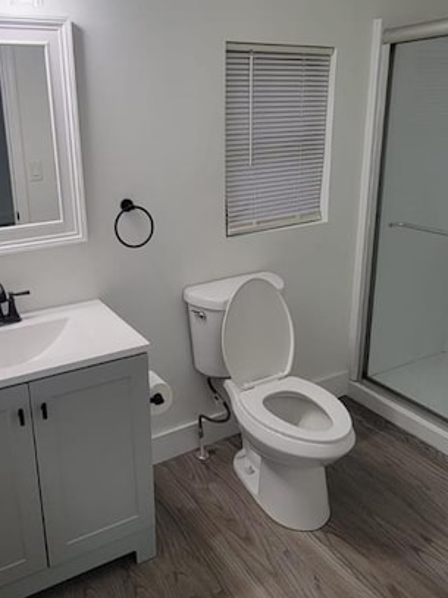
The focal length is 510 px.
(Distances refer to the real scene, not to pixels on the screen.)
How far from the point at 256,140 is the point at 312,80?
15.9 inches

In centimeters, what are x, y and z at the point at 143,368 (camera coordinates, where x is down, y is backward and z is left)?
(21, -163, 26)

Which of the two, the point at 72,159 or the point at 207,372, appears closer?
the point at 72,159

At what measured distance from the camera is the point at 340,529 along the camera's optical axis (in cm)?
204

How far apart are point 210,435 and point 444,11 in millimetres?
2361

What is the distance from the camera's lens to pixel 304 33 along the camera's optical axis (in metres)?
2.15

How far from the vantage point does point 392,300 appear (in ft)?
9.46

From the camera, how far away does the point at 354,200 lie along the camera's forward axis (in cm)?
263

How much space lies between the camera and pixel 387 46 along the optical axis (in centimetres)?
237

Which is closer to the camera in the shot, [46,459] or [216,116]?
[46,459]

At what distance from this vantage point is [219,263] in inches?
88.6

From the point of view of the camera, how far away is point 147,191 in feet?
6.41

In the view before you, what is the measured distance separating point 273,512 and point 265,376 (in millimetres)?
530

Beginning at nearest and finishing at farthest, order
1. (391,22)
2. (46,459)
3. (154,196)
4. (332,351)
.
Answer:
(46,459), (154,196), (391,22), (332,351)

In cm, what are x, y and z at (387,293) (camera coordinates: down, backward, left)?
(-5, -286, -87)

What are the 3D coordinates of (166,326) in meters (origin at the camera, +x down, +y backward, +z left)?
(0.11, -2.19, 0.26)

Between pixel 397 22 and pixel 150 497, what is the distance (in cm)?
233

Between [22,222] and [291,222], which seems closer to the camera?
[22,222]

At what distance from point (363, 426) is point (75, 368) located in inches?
66.4

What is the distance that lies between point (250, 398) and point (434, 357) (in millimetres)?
1454

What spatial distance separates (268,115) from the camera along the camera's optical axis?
7.27 feet

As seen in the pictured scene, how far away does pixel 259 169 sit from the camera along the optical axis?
227 cm

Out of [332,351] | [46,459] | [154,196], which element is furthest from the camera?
[332,351]
